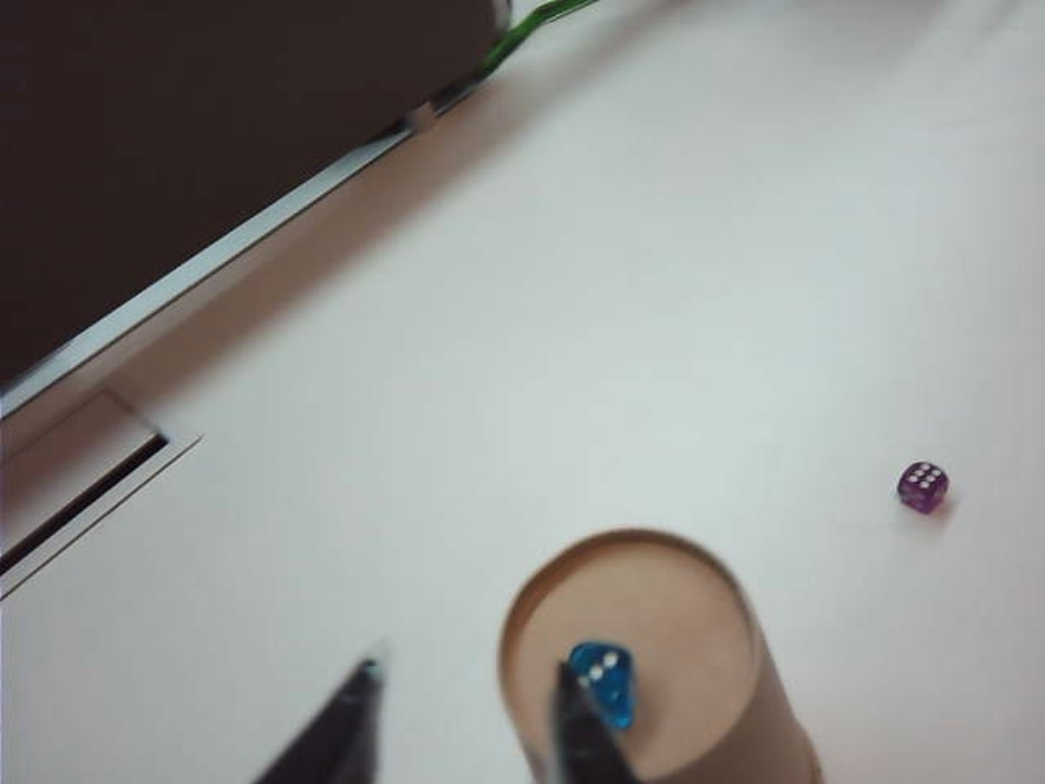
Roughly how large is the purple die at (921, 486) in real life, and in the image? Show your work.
Real span ≈ 1.5 cm
Opposite edges: (911, 505), (934, 465)
Span in the image = sqrt((934 - 911)^2 + (505 - 465)^2) = 46 px
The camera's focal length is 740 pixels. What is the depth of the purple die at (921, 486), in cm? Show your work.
Distance from the camera = focal length * real span / span in the image = 740 * 1.5 / 46 = 24.1 cm
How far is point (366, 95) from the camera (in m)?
0.56
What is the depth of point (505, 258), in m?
0.44
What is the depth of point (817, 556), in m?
0.25
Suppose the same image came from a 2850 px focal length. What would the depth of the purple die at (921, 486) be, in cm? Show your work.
Distance from the camera = focal length * real span / span in the image = 2850 * 1.5 / 46 = 92.9 cm
